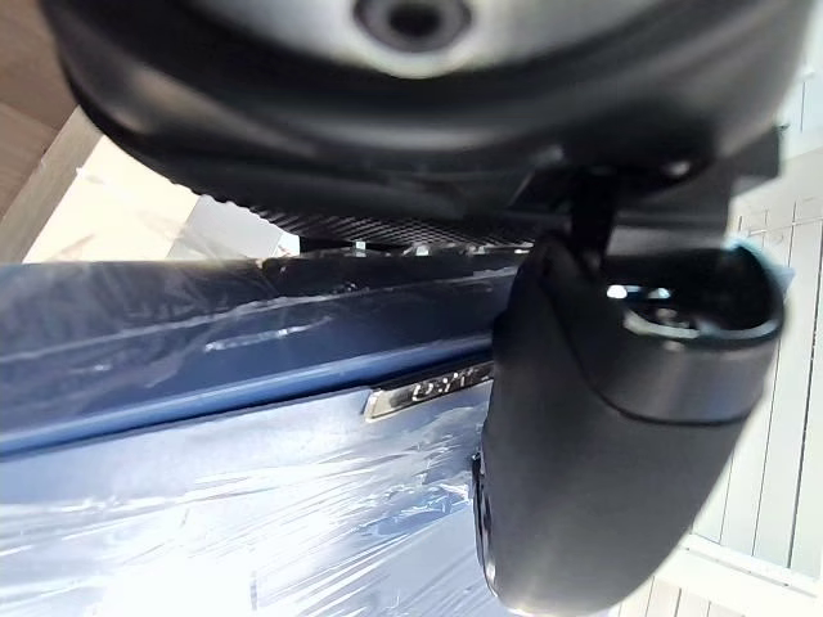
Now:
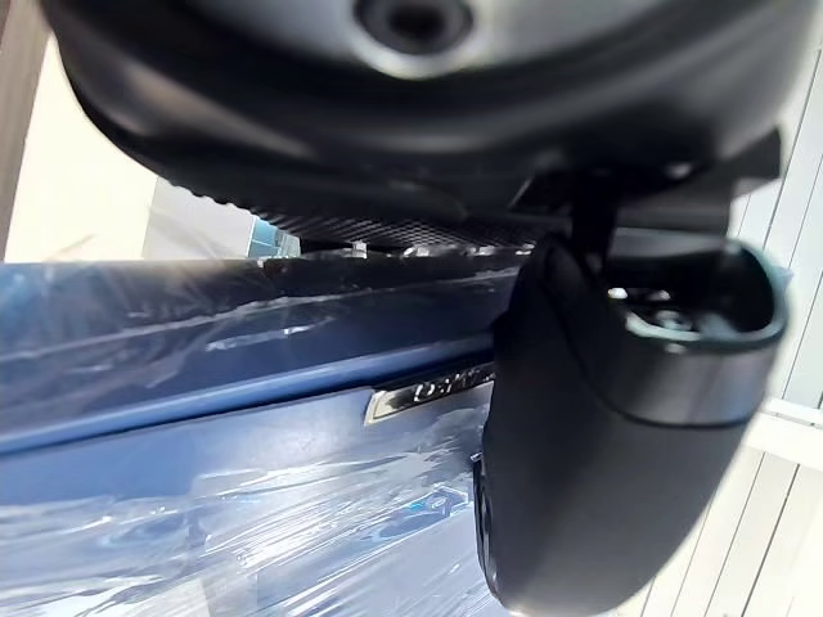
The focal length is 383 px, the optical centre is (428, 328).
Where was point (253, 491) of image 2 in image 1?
moved
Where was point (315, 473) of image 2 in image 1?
moved
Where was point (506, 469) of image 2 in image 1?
on the gripper
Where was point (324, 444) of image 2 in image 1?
moved
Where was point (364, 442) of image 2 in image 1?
moved
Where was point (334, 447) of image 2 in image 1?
moved
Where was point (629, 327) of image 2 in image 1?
on the gripper
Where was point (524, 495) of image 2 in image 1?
on the gripper
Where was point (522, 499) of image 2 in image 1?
on the gripper
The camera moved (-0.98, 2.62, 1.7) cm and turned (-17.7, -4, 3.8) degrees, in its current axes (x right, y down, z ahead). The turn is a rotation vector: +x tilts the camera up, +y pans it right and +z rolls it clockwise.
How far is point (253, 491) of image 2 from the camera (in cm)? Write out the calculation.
Same point in image 1: it moved, so can't triangulate
Depth by eye ≈ 7.2 cm
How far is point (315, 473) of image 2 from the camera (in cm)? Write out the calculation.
Same point in image 1: it moved, so can't triangulate
Depth by eye ≈ 7.8 cm
